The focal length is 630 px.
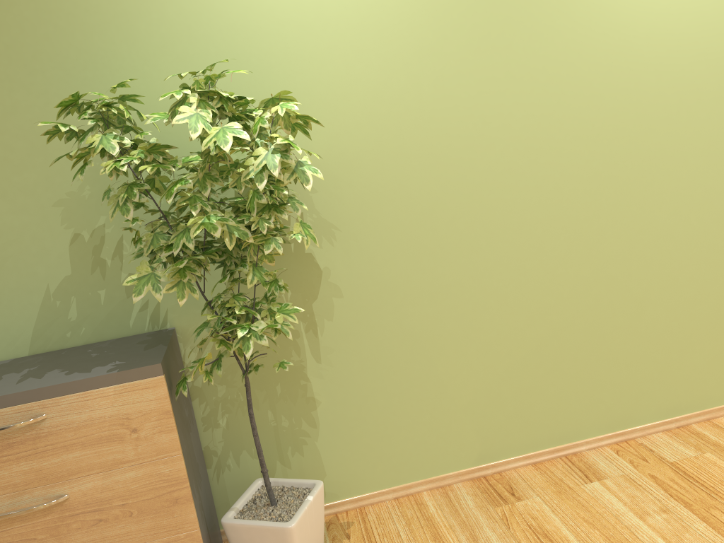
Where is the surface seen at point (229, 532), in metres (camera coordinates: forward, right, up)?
(2.29, -0.48, -0.95)

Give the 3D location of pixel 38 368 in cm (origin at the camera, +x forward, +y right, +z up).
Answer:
(222, -115, -34)

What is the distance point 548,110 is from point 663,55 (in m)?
0.58

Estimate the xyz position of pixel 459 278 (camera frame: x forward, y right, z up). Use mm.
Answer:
(2713, 421, -32)

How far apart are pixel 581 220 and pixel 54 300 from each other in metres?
2.21

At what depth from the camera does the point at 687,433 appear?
2976mm

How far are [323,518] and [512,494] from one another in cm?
84

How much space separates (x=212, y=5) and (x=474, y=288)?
1.55 metres

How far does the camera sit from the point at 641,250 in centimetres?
286

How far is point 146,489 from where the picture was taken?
6.95 ft

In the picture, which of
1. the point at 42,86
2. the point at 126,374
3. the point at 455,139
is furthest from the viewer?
the point at 455,139

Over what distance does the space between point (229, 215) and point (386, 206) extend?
775 millimetres

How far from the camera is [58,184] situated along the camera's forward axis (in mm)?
2346

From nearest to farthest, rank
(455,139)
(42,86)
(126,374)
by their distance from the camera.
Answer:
(126,374)
(42,86)
(455,139)

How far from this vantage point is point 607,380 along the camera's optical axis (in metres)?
2.94

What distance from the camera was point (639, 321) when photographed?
2.92 metres

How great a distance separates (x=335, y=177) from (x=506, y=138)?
748 mm

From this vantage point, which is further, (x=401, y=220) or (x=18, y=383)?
(x=401, y=220)

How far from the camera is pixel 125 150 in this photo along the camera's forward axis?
2133 mm

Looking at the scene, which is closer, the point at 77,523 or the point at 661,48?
the point at 77,523

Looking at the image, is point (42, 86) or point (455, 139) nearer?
point (42, 86)

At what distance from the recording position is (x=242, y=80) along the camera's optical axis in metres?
2.41

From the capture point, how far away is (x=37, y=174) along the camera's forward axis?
2327 mm
